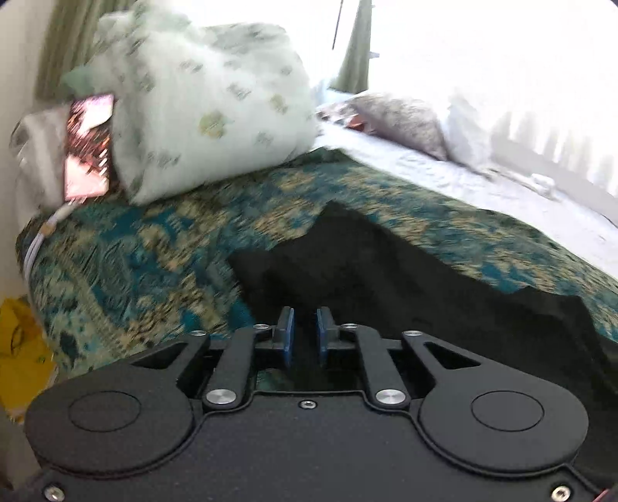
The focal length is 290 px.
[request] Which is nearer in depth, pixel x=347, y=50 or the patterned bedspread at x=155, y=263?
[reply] the patterned bedspread at x=155, y=263
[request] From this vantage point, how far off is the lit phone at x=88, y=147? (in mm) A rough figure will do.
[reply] about 308 millimetres
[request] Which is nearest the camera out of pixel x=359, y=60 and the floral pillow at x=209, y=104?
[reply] the floral pillow at x=209, y=104
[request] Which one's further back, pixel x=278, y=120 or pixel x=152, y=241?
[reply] pixel x=278, y=120
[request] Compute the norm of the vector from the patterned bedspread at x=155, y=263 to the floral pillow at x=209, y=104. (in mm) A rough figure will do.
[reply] about 233 millimetres
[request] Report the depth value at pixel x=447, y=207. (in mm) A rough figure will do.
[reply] about 500 millimetres
